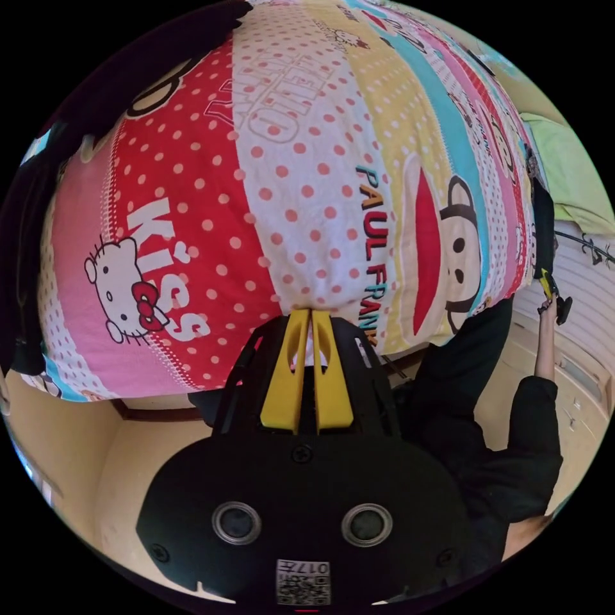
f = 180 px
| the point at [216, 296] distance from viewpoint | 10.9 centimetres. |
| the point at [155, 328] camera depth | 10.4 centimetres. |
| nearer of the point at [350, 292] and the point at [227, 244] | The point at [227, 244]. |
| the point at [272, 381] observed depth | 7.6 centimetres. |
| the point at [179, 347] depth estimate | 11.8 centimetres. |
